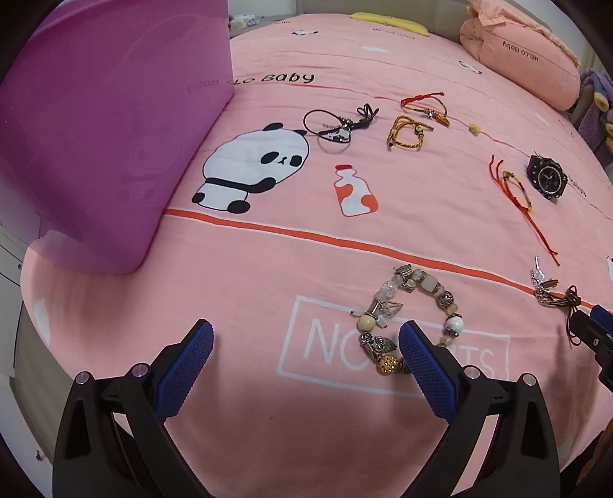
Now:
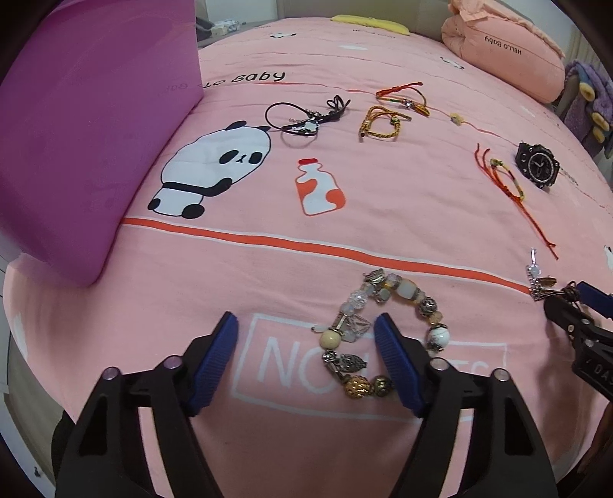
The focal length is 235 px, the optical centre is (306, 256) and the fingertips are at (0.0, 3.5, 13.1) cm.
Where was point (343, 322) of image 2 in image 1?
[377, 308]
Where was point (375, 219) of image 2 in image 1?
[402, 222]
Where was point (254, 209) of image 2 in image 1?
[297, 208]
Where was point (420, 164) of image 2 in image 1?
[440, 173]
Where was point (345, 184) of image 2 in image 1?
[376, 190]
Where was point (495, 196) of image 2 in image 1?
[504, 206]
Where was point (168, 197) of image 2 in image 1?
[212, 192]
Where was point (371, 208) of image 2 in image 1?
[399, 212]
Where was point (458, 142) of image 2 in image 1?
[474, 153]
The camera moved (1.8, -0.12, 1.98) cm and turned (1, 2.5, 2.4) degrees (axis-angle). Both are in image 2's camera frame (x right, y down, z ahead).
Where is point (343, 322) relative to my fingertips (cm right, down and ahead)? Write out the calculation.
In image 1: (377, 308)
Lens distortion: too large to triangulate
Estimated depth ~ 10.9 cm
Right of the camera = (x - centre x) * depth / focal length = (343 - 306) * 10.9 / 235 = 1.7 cm
Down from the camera = (y - centre y) * depth / focal length = (322 - 256) * 10.9 / 235 = 3.1 cm
From the fingertips = (right, down, depth) - fingertips = (1.7, 3.1, 10.9) - (0.0, 3.5, 13.1) = (1.7, -0.4, -2.2) cm
Between the fingers? yes
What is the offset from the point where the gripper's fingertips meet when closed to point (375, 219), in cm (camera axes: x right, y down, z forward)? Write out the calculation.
In image 1: (402, 222)
Lens distortion: too large to triangulate
Estimated depth ~ 13.7 cm
Right of the camera = (x - centre x) * depth / focal length = (375 - 306) * 13.7 / 235 = 4.0 cm
Down from the camera = (y - centre y) * depth / focal length = (219 - 256) * 13.7 / 235 = -2.2 cm
From the fingertips = (right, down, depth) - fingertips = (4.0, -2.2, 13.7) - (0.0, 3.5, 13.1) = (4.0, -5.7, 0.6) cm
Between the fingers? no
